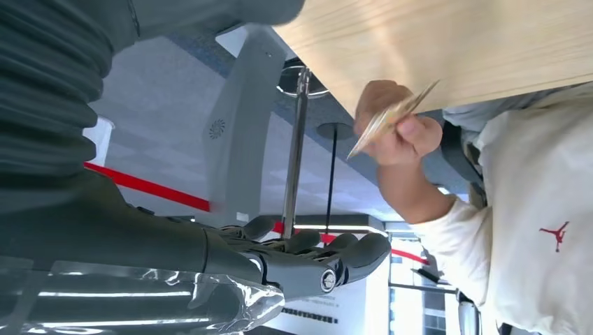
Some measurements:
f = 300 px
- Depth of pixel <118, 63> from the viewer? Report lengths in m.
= 1.82
